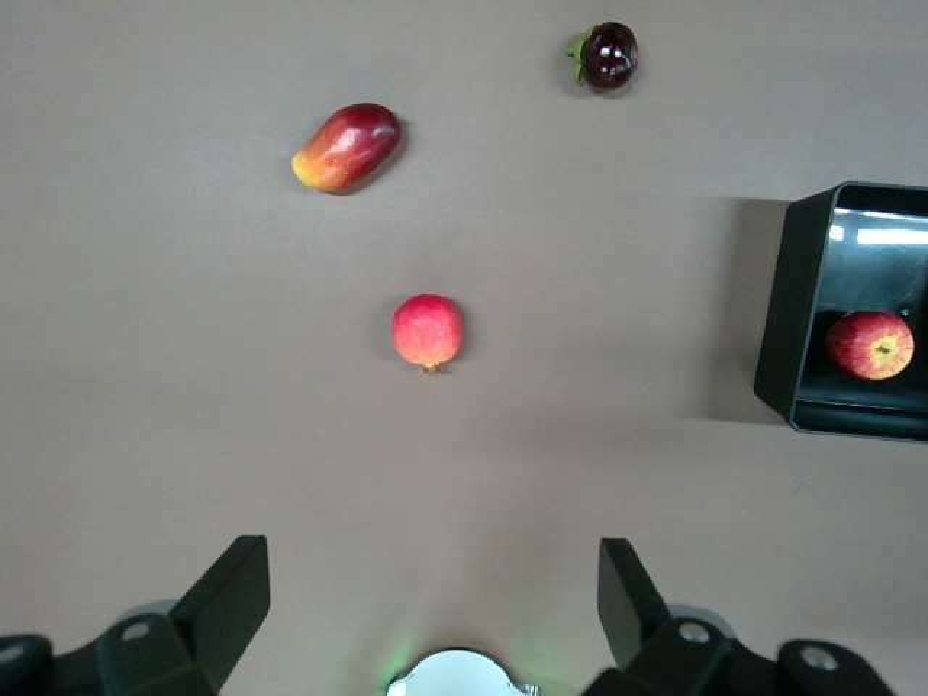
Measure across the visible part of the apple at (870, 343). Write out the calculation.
True size ≈ 7.1 cm
Endpoints: (870, 311), (870, 379)
Apparent size = 379 − 311 = 68 px
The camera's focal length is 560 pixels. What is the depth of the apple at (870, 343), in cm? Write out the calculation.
Distance from the camera = focal length × true size / apparent size = 560 × 7.1 / 68 = 58.5 cm
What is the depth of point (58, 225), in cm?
65.4
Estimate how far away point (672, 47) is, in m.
0.588
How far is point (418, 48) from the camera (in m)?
0.600
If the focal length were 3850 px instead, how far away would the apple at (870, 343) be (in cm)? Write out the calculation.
Distance from the camera = focal length × true size / apparent size = 3850 × 7.1 / 68 = 402.0 cm
